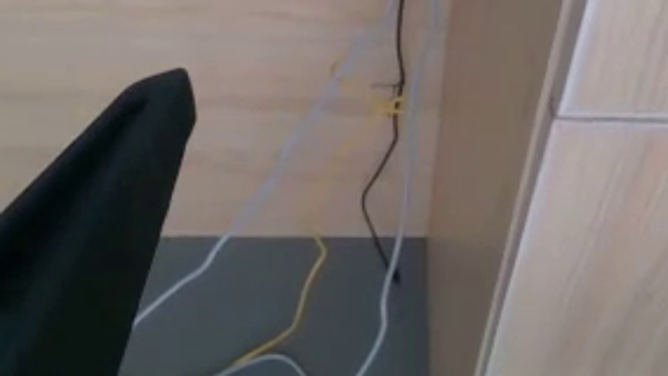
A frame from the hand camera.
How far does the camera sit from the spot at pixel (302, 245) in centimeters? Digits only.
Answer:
124.2
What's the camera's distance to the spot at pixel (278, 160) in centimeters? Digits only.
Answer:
113.7
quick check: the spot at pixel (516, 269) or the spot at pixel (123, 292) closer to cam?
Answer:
spot at pixel (123, 292)
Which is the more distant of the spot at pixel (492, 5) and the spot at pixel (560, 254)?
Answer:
spot at pixel (492, 5)
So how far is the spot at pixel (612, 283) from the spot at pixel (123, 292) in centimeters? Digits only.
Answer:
44.0
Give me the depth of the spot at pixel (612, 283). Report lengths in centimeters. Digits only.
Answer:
49.2
